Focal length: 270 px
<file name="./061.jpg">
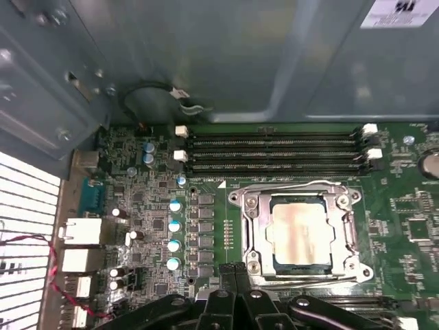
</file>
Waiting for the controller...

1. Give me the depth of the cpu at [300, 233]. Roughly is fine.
20 centimeters
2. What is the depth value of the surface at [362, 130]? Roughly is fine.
21 centimeters
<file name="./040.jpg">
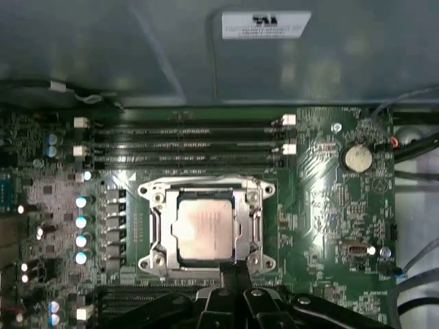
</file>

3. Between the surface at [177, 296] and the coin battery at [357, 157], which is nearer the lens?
the surface at [177, 296]
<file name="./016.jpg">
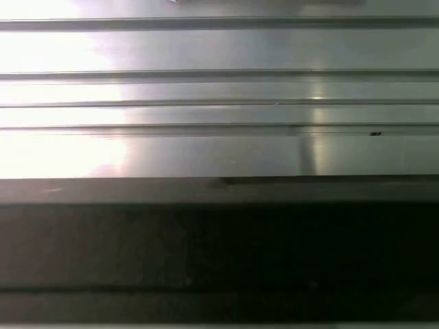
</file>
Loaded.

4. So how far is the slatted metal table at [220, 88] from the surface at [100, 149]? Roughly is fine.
11 centimeters
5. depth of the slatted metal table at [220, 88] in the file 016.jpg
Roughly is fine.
21 centimeters
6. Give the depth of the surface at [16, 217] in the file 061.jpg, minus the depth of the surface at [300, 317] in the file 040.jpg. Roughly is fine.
4 centimeters
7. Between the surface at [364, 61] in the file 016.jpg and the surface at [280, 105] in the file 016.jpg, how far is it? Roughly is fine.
7 centimeters
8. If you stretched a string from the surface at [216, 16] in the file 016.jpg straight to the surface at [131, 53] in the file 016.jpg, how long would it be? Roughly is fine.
7 centimeters
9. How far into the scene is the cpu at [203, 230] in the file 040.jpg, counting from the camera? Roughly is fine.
20 centimeters
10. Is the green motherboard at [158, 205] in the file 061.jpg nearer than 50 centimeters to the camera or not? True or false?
true
